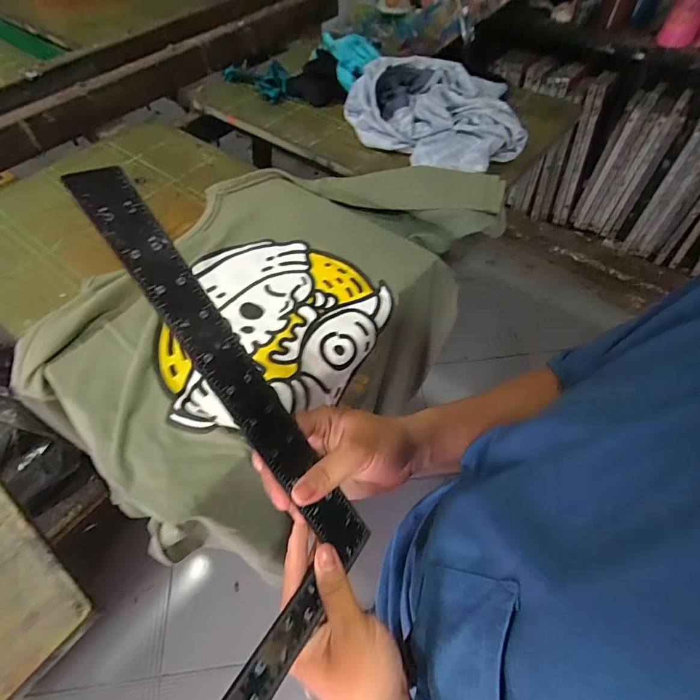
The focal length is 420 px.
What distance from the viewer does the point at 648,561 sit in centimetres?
16.4

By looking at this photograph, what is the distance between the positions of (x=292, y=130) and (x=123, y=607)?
3.833 feet

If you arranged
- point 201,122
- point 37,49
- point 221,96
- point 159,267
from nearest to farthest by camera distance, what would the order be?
point 159,267 < point 221,96 < point 201,122 < point 37,49

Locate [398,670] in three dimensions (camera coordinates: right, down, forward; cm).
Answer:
(2.9, 19.0, 25.2)

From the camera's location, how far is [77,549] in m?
1.05

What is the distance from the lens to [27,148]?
27.66 inches

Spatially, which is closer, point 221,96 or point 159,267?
point 159,267

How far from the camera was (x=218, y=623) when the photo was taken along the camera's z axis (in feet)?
3.68

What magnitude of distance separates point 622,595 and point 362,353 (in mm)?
329

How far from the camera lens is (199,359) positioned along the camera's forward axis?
0.27 metres

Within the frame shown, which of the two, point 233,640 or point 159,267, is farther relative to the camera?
point 233,640

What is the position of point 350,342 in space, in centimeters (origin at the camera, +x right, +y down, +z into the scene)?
(0.1, -0.8, 45.6)

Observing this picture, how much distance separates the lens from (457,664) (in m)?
0.24

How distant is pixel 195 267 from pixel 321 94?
50.5 cm

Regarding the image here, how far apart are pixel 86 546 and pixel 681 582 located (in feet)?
4.14

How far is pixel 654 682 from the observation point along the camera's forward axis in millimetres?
142

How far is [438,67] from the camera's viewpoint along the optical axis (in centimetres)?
72.2

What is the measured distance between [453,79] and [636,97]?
1333 mm

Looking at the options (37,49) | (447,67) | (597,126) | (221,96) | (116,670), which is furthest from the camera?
(597,126)

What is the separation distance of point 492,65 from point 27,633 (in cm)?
214.6

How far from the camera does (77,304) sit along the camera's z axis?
46.1 centimetres

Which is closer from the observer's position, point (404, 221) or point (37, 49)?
point (404, 221)

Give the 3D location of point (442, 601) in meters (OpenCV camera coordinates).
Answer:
(0.059, 0.161, 0.271)
